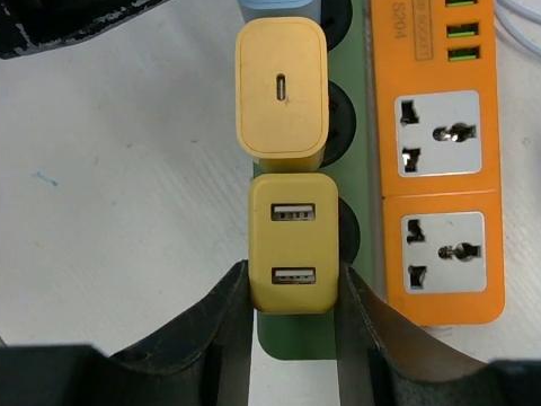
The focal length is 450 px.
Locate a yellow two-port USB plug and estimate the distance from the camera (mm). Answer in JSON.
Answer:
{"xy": [293, 246], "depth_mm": 129}

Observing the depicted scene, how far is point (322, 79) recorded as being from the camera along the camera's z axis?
127 millimetres

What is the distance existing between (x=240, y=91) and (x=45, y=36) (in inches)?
1.99

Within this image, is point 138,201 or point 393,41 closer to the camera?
point 393,41

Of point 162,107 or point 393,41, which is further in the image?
point 162,107

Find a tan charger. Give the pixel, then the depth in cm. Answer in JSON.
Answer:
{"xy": [283, 90], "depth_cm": 12.9}

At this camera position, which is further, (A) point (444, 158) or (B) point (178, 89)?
(B) point (178, 89)

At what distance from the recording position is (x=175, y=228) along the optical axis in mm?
237

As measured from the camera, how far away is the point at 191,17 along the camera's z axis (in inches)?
9.10

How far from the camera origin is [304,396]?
0.736 feet

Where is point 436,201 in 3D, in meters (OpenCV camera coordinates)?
(0.069, -0.001, 0.180)

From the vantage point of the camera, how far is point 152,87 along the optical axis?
237mm

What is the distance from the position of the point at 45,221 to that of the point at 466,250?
219 mm

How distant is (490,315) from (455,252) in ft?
0.10

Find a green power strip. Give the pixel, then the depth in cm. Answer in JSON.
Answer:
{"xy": [295, 337], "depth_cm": 15.8}

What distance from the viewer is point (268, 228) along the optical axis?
0.13m

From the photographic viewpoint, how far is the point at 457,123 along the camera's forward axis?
178mm

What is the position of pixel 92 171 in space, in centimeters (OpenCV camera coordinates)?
(-9.5, -1.7, 24.6)

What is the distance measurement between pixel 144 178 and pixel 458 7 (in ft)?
0.55

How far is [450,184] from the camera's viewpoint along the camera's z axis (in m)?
0.18
